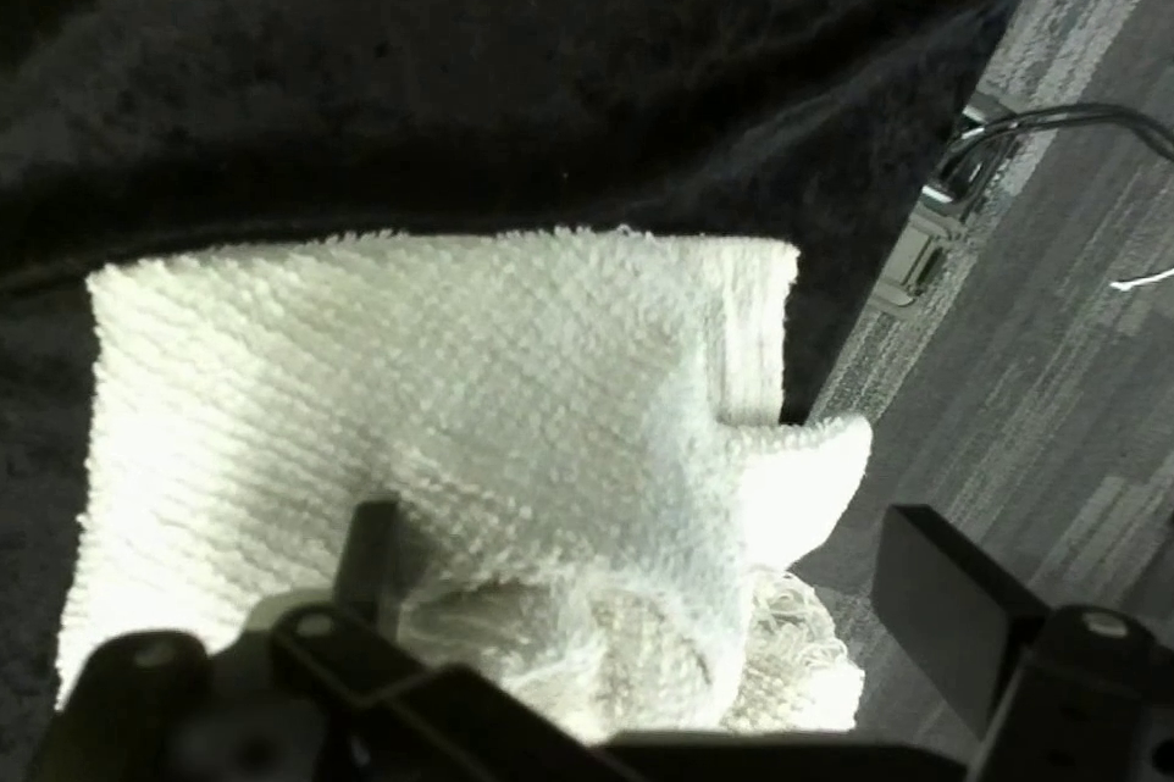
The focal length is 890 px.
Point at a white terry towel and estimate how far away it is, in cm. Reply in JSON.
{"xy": [525, 380], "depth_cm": 16.7}
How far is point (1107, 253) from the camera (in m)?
1.236
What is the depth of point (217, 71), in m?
0.171
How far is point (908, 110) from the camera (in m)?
0.196
